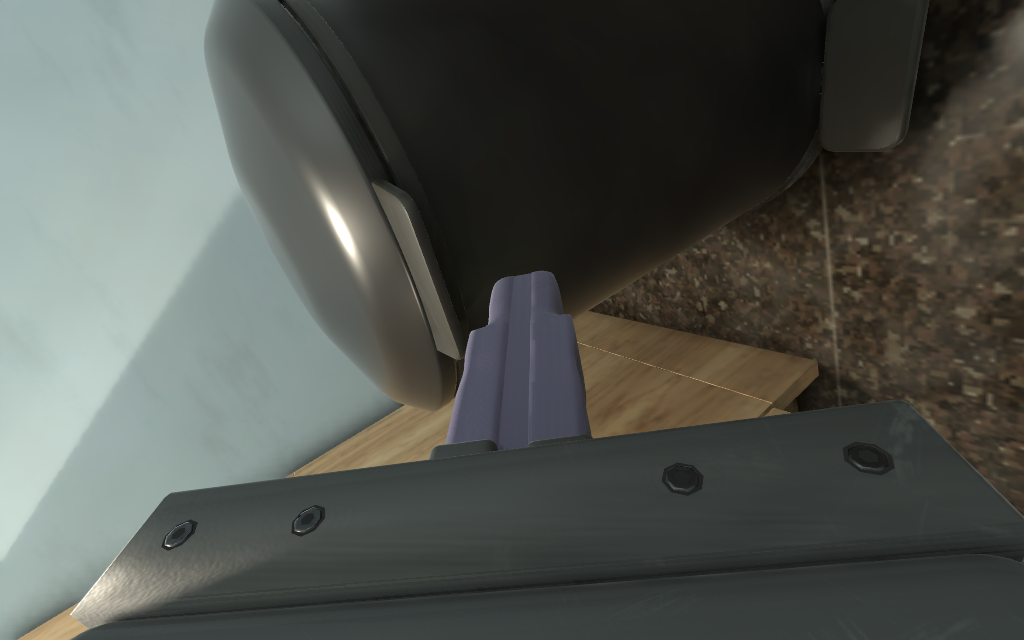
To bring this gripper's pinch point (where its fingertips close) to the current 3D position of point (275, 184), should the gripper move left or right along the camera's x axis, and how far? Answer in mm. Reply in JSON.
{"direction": "left", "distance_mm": 107}

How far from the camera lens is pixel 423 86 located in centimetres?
18.6

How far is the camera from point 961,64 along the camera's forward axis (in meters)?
0.286

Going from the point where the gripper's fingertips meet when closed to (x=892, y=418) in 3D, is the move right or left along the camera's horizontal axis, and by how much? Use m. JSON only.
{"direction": "right", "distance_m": 0.041}

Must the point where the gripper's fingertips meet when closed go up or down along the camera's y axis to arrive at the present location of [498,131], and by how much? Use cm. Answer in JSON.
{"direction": "up", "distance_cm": 7.4}

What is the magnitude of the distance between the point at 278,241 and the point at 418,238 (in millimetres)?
109

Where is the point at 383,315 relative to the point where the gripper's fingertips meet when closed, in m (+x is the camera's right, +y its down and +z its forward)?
(-0.061, 0.005, 0.046)

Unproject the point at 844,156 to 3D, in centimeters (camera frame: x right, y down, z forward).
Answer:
(25.8, -12.7, 35.9)

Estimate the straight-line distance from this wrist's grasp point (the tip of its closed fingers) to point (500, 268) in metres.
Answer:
0.063

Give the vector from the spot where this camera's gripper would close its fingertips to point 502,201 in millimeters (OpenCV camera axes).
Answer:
(-10, -45, 50)

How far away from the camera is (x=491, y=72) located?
199 mm

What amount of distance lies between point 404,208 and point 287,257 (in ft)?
0.352

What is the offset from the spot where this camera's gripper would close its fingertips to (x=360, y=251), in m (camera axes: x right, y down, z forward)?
(-0.066, -0.021, 0.031)

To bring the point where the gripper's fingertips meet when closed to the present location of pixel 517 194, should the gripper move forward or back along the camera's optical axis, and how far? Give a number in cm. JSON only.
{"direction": "forward", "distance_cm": 5.3}

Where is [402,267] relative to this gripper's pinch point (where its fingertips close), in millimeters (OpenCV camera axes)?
(-49, -14, 30)

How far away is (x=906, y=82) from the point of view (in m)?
0.277

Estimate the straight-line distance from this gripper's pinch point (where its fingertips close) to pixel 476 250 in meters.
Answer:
0.058

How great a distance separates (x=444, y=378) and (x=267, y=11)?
16.5 cm

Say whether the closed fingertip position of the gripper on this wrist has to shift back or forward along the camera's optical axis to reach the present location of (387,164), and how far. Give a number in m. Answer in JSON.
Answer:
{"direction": "forward", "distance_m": 0.024}

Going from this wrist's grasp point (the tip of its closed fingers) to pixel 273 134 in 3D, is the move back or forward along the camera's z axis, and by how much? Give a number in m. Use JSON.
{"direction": "forward", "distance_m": 0.029}
